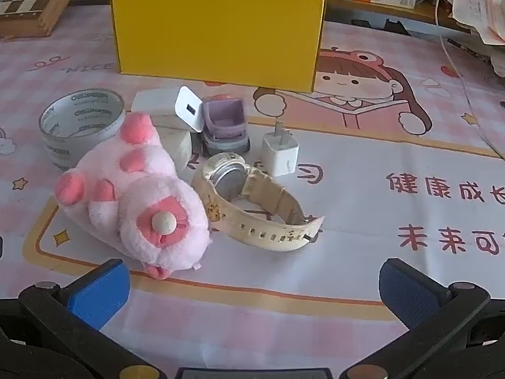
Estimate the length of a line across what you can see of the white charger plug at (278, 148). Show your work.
True size ≈ 3.1 cm
Edge pixels: (261, 147), (298, 151)
Size in the image = √((298 - 261)² + (151 - 147)²) = 37 px
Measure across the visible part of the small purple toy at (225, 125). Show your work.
True size ≈ 3.8 cm
Edge pixels: (203, 127), (247, 124)
Size in the image = √((247 - 203)² + (127 - 124)²) = 44 px
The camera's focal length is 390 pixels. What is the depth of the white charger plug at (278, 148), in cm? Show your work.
Distance = focal length · true size / size in the image = 390 · 3.1 / 37 = 32.7 cm
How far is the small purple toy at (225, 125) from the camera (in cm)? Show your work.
Distance = focal length · true size / size in the image = 390 · 3.8 / 44 = 33.7 cm
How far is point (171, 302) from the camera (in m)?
0.236
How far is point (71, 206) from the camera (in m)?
0.228
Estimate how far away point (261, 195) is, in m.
0.301
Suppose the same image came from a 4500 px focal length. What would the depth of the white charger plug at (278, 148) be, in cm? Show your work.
Distance = focal length · true size / size in the image = 4500 · 3.1 / 37 = 377.0 cm
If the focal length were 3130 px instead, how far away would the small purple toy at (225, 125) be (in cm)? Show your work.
Distance = focal length · true size / size in the image = 3130 · 3.8 / 44 = 270.3 cm
